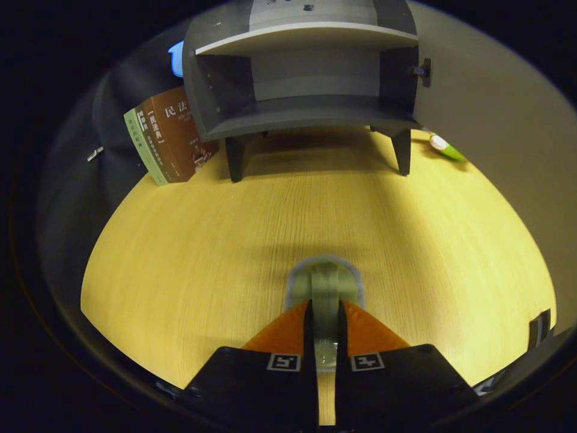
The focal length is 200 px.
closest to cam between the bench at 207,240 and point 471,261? point 471,261
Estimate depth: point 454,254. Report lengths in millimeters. 182 millimeters
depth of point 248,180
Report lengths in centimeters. 37.6 centimeters
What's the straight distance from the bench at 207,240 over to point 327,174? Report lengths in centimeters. 23.9 centimeters
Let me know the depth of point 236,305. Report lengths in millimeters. 199 millimeters
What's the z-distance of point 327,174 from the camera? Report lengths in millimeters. 343 millimeters
